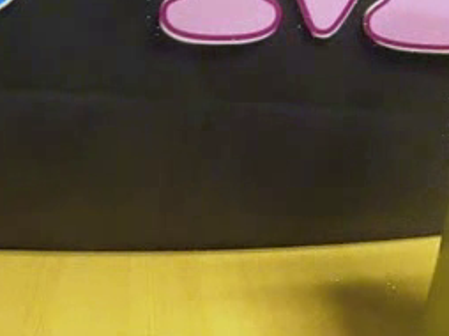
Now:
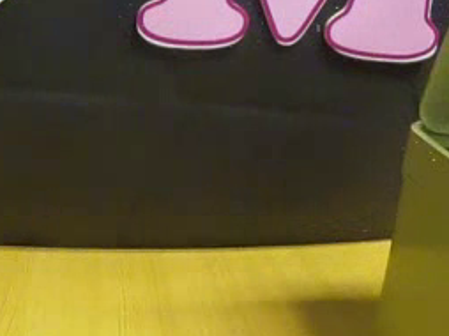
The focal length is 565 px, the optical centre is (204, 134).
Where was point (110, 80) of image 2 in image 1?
[135, 79]
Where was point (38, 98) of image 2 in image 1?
[59, 99]
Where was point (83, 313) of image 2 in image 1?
[112, 320]
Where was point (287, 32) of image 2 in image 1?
[323, 24]
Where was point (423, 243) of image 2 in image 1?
out of view
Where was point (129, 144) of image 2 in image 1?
[158, 145]
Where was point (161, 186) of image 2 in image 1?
[194, 188]
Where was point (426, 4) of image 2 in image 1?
out of view
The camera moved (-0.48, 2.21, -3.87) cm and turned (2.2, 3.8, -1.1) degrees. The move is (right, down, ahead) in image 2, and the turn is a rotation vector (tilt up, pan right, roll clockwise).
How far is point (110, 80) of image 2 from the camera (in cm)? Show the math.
In image 1: (135, 79)
Lens distortion: too large to triangulate
Estimated depth ≈ 58.3 cm
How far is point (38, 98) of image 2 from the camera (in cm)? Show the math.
In image 1: (59, 99)
Lens distortion: too large to triangulate
Estimated depth ≈ 57.8 cm
